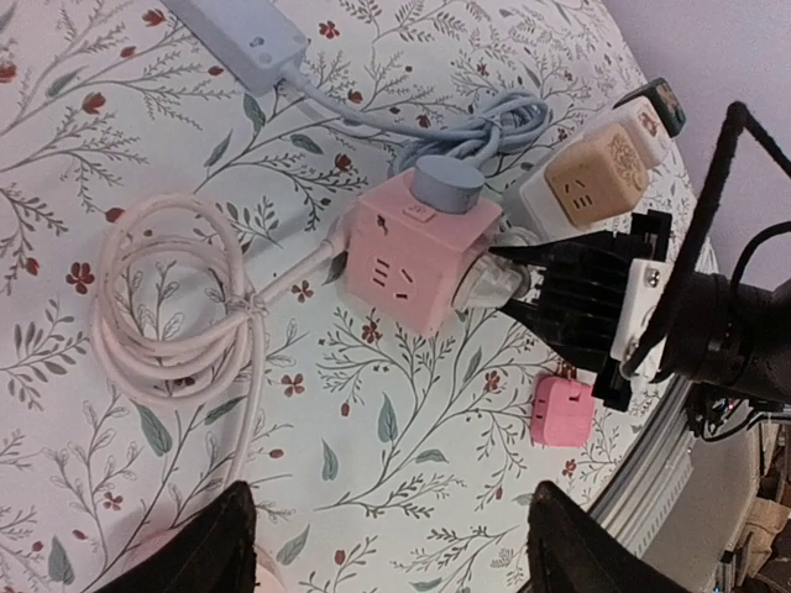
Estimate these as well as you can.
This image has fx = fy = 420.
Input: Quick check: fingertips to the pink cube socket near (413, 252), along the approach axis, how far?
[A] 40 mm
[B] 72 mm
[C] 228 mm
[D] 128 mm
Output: D
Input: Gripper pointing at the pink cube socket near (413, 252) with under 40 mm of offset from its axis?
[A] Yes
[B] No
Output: A
